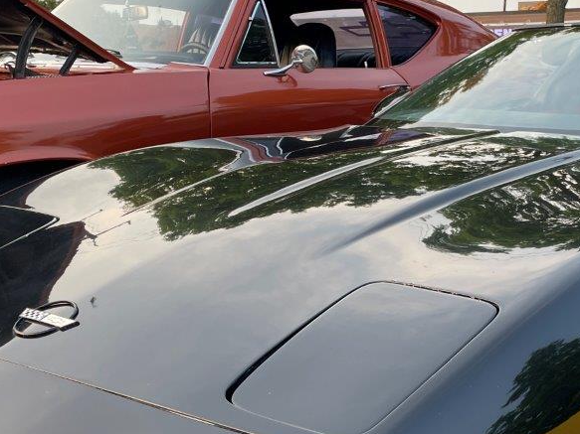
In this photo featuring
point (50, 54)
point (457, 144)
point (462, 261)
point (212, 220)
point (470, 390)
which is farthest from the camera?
point (50, 54)

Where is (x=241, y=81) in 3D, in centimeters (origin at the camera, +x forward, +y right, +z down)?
(442, -21, -60)

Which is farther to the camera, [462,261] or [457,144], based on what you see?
[457,144]

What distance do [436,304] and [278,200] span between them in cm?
66

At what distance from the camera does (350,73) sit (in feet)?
16.4

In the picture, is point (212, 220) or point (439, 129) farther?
point (439, 129)

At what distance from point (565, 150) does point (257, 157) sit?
0.84 metres

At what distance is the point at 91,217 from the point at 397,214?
0.73m

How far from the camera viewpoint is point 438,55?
5.50 meters

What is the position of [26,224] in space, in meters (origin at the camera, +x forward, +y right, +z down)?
(2.31, -0.60, 0.02)

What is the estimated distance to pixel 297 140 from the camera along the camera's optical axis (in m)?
2.94

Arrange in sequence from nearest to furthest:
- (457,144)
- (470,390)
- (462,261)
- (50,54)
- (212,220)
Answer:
(470,390) < (462,261) < (212,220) < (457,144) < (50,54)

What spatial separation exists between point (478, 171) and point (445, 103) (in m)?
0.96

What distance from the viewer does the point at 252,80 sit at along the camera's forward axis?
4.46m

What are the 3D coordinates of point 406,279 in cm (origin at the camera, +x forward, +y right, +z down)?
(162, 20, 11)

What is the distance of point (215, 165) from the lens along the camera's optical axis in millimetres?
2589

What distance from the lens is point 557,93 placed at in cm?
293

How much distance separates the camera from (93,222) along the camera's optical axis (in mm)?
2191

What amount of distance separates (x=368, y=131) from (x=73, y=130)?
133 cm

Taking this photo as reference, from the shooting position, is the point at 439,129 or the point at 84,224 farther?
the point at 439,129

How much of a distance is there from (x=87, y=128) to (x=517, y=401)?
9.03ft

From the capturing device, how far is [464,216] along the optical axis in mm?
1870

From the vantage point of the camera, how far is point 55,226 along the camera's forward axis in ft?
7.32
